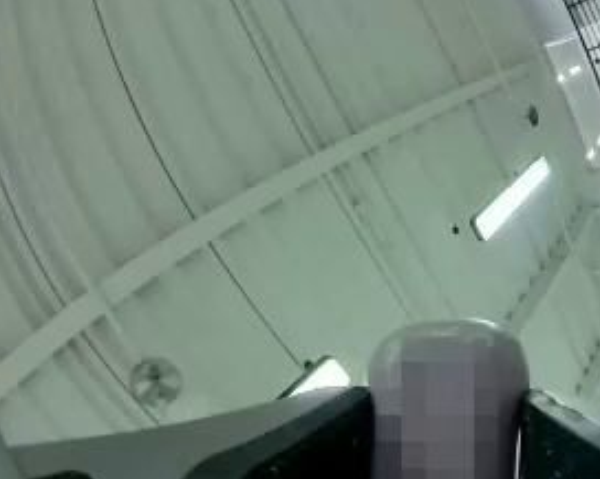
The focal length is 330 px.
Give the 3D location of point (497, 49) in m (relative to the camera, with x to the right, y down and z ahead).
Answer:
(1.753, -1.892, 2.559)

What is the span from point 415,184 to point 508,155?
1.168m

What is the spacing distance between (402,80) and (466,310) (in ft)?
5.759

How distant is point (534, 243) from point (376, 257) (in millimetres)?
1771

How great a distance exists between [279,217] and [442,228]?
1.139 metres

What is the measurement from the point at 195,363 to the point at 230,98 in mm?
1314

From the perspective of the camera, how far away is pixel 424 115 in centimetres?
219.4

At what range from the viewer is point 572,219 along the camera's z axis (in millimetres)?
2850

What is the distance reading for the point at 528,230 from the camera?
2.538 metres

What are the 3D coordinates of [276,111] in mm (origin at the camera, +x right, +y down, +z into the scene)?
(-154, -697, 1872)

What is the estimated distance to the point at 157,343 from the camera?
1620mm

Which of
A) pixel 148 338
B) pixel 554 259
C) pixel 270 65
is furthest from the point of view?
pixel 554 259

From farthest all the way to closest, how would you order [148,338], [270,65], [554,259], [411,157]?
[554,259] > [411,157] > [270,65] > [148,338]

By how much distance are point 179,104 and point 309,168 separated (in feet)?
2.435

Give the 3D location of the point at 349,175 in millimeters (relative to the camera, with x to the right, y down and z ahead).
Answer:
(281, -381, 1988)

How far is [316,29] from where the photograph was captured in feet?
6.451

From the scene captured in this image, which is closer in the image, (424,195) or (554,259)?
(424,195)

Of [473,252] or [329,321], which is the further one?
[473,252]

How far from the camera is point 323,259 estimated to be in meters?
1.910

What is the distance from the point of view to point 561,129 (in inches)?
111.59

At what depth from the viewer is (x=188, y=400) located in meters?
1.637

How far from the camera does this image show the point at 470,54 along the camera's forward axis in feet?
7.928
